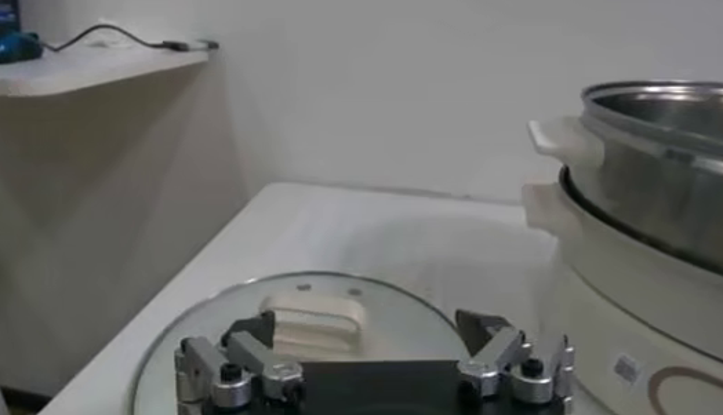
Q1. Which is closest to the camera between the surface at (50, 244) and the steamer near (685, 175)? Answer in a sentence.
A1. When the surface at (50, 244) and the steamer near (685, 175) are compared by distance to the camera, the closer is the steamer near (685, 175).

